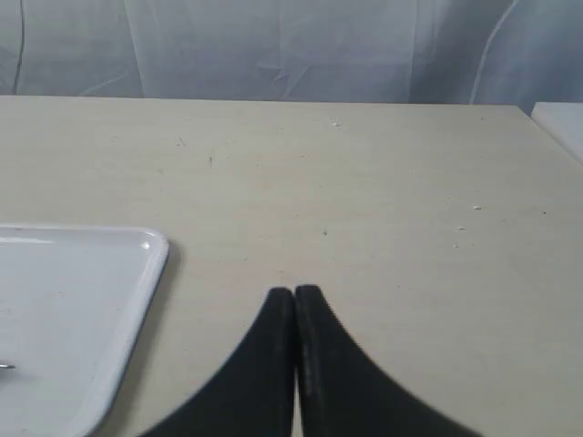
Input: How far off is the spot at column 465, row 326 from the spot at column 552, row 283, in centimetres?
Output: 9.4
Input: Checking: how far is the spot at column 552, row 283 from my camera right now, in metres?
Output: 0.361
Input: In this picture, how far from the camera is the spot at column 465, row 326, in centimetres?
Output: 32.4
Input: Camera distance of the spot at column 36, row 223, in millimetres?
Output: 412
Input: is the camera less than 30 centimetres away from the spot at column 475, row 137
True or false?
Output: False
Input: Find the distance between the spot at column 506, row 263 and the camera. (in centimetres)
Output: 37.9
